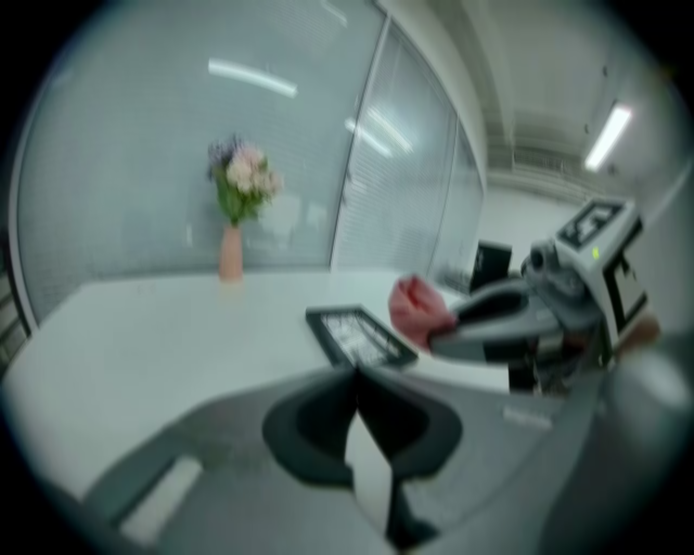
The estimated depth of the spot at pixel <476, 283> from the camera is 54.6 inches.
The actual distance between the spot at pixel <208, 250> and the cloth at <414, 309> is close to 19.5 inches.
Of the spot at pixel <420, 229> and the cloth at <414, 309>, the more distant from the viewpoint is the spot at pixel <420, 229>.
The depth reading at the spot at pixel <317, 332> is 8.8 inches.
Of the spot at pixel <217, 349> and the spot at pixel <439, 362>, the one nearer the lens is the spot at pixel <217, 349>.
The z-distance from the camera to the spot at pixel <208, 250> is 13.9 inches.
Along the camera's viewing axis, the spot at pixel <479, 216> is 96.4 inches out.
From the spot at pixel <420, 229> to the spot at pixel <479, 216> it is 99.2 inches.
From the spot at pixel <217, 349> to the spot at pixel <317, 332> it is 5.1 inches.
